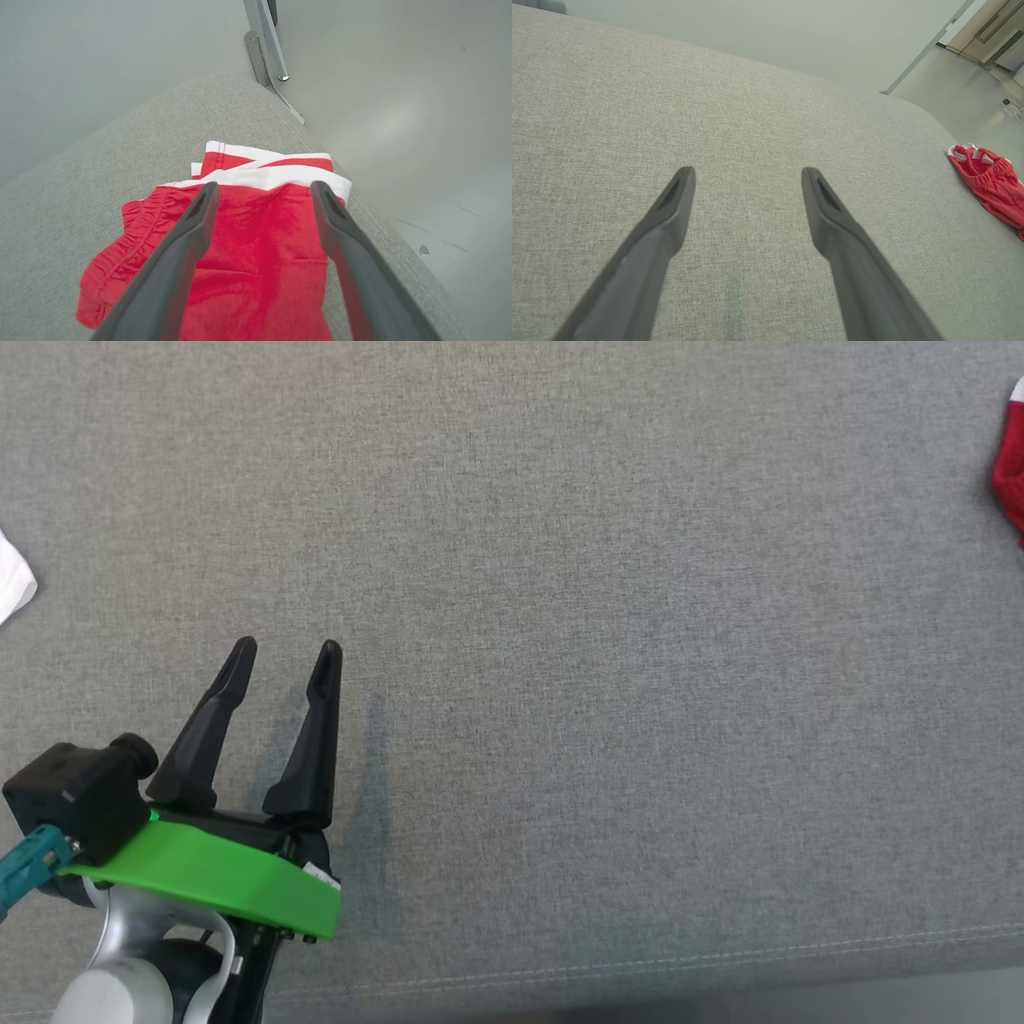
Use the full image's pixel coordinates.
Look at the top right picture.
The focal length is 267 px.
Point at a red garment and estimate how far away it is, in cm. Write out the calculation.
Location: (1006, 197)
Endpoints: (988, 211), (1021, 184)
Apparent span = sqrt((1021 - 988)^2 + (211 - 184)^2) = 43 px
True span: about 5.8 cm
Distance = focal length * true span / apparent span = 267 * 5.8 / 43 = 36.0 cm
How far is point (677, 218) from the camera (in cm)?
8.2
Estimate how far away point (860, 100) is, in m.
0.434
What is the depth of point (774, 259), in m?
0.184
